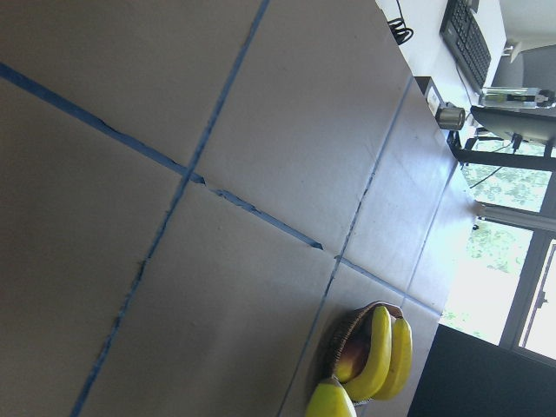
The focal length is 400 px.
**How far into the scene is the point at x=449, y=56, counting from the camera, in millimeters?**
1157 mm.

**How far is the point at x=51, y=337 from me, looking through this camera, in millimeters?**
373 mm.

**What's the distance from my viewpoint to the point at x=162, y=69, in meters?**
0.401 m.

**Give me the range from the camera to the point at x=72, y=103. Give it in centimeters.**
34.5 cm.

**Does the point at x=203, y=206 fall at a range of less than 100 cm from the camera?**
Yes.

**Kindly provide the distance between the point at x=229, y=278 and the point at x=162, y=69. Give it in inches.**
10.8 in.

